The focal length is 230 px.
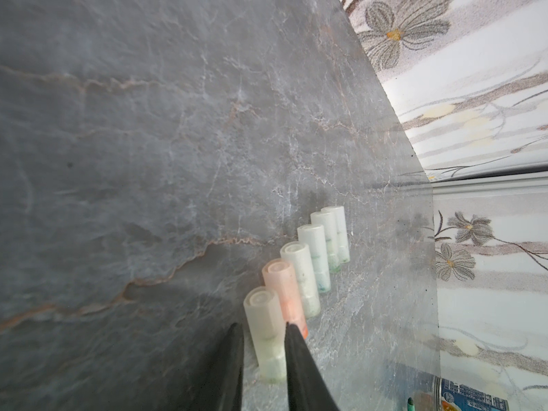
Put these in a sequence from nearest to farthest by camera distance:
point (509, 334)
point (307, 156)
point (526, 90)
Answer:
point (307, 156) < point (526, 90) < point (509, 334)

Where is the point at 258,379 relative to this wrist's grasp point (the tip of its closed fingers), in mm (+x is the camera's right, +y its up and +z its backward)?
(-2, -26, -14)

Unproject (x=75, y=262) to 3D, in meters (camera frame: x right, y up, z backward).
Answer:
(-0.053, -0.014, -0.058)

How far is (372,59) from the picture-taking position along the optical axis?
0.317 meters

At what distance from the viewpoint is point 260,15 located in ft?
0.404

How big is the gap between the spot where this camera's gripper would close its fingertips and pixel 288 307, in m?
0.019

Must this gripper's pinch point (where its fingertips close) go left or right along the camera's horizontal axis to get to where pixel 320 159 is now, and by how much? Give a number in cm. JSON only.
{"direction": "right", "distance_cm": 3.8}

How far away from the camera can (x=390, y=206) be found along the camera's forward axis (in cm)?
31.4

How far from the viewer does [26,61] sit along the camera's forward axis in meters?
0.053

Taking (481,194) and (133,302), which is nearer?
(133,302)

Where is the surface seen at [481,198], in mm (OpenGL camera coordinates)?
(587, 18, -684)

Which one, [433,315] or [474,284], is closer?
[433,315]

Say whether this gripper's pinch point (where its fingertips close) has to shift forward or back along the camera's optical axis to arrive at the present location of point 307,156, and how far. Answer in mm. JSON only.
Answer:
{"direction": "forward", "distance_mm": 59}

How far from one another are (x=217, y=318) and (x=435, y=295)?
0.677 m

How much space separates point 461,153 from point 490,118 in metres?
0.140

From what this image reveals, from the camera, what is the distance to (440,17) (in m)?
0.268

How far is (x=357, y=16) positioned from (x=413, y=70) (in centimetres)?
12.8

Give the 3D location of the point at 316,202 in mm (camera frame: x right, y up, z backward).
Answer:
(29, 2, -160)

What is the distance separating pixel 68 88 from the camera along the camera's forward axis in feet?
0.193

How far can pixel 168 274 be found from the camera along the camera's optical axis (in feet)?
0.254

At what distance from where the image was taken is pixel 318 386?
6.4 cm

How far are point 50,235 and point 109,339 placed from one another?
0.031 meters

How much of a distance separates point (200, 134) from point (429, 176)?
0.790 metres

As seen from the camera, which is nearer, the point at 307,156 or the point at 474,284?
the point at 307,156

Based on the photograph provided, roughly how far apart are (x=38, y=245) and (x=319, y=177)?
0.146 meters

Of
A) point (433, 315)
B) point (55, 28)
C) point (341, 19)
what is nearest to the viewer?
point (55, 28)

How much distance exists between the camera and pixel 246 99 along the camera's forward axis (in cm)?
11.2
